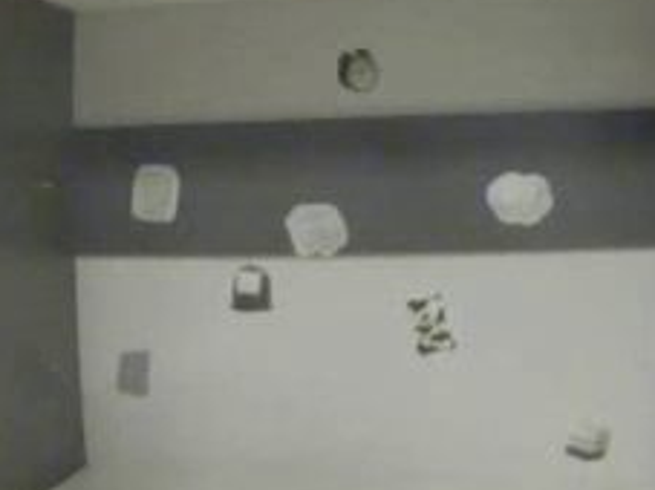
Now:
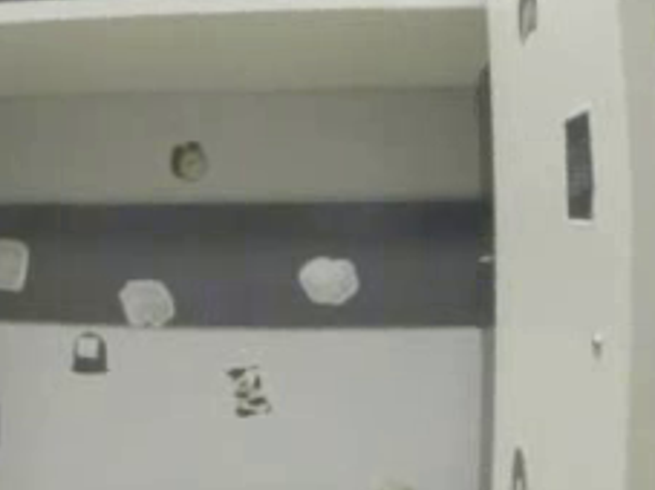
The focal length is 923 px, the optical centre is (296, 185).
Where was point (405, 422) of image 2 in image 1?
[602, 355]
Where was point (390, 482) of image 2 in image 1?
[584, 423]
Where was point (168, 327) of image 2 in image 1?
[340, 256]
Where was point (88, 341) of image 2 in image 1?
[249, 275]
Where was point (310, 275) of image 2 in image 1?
[498, 193]
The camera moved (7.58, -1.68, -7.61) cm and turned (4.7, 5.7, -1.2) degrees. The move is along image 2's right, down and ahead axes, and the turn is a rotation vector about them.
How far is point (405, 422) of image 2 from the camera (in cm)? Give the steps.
In image 1: (602, 355)
Lens distortion: too large to triangulate
Depth by eye ~ 79.8 cm
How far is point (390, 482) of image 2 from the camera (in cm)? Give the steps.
In image 1: (584, 423)
Lens distortion: too large to triangulate
Depth by eye ~ 79.3 cm
